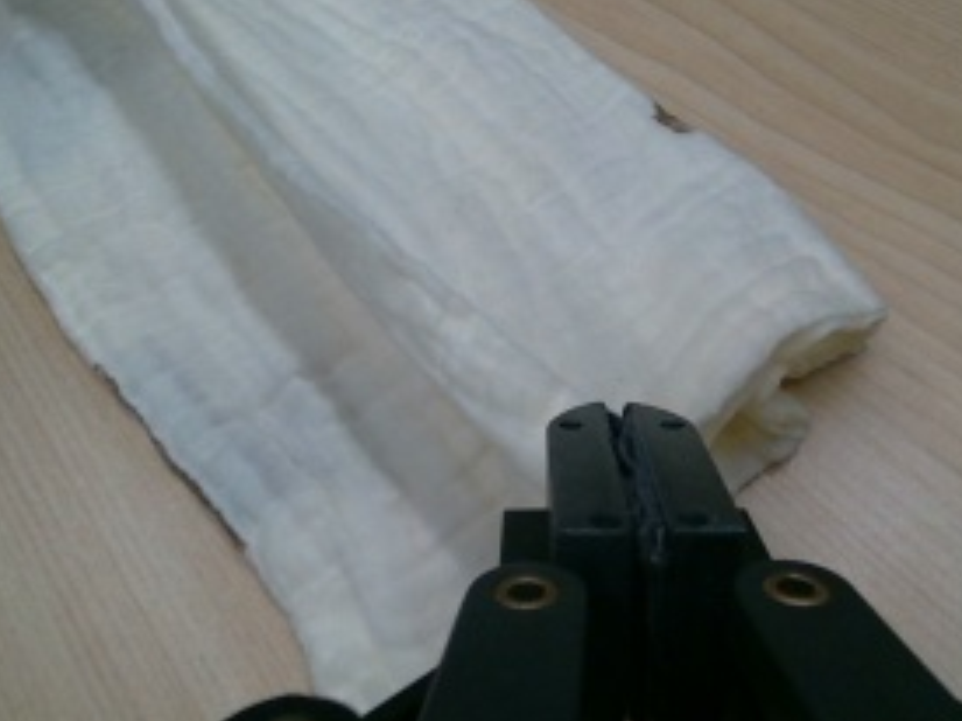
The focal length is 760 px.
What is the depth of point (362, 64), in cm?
20.1
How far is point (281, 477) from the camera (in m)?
0.153
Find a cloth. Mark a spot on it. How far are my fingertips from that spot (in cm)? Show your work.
Where the fingertips would meet: pixel (611, 457), depth: about 11.2 cm
Cloth: pixel (390, 222), depth: about 17.6 cm
Ahead = object depth - fingertip depth = 17.6 - 11.2 = 6.4 cm
Right of the fingertips: about -4.6 cm
Down from the fingertips: about -5.1 cm
Distance = sqrt(ahead^2 + right^2 + down^2) = sqrt(6.4^2 + (-4.6)^2 + (-5.1)^2) = 9.4 cm
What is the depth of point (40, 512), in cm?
15.4
